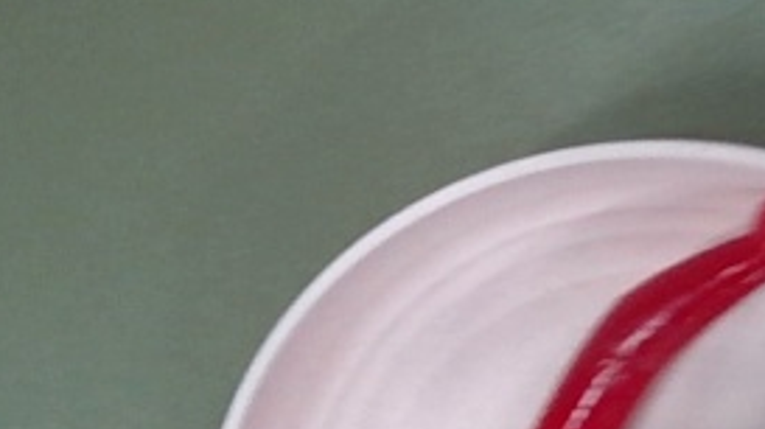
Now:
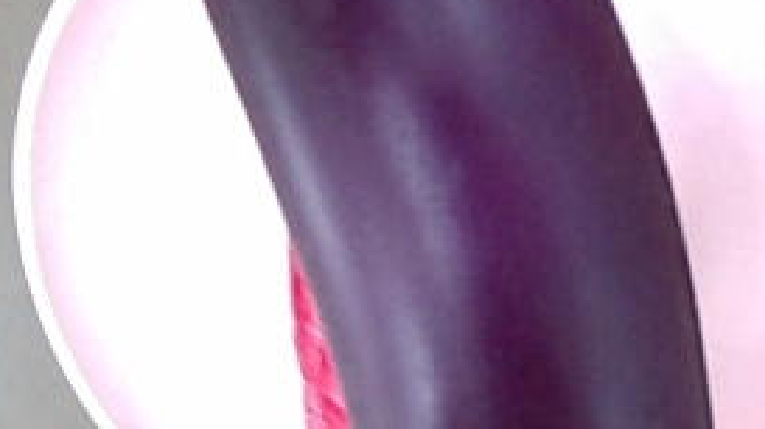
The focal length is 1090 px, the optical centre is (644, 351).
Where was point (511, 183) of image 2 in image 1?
out of view
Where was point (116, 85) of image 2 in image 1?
[335, 396]
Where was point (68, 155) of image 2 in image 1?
out of view
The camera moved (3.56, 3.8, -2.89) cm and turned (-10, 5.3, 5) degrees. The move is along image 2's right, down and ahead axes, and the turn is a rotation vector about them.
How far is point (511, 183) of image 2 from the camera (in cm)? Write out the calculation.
Same point in image 1: out of view, so can't triangulate
Depth ≈ 8.8 cm
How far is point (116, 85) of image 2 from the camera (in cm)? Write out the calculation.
Same point in image 1: (335, 396)
Lens distortion: small
With the camera's turn undone = (335, 396) rotated by (10, -5.3, -5) degrees = (217, 236)
Shift in y = 236 − 85 = 151 px
Pixels from centre = 236 − 351 = -115 px
Depth = (focal length × move down − pixels from centre × move ahead) / shift = (1090 × 3.8 − (-115) × (-2.89)) / 151 = (4142 − 332.35) / 151 = 3809.65 / 151 = 25.2 cm
